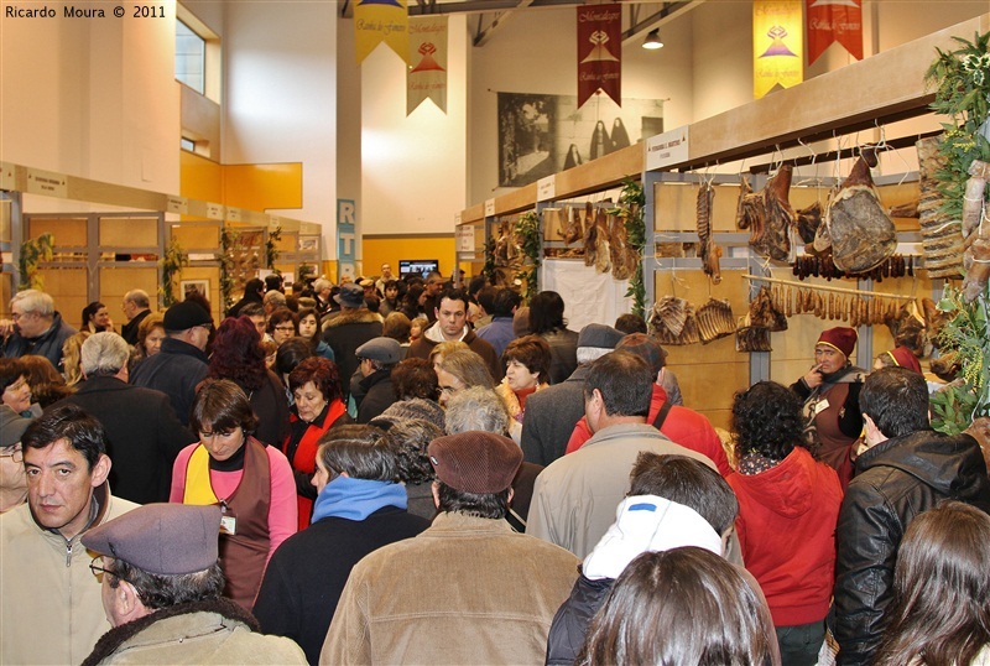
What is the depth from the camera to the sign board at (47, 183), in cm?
787.9
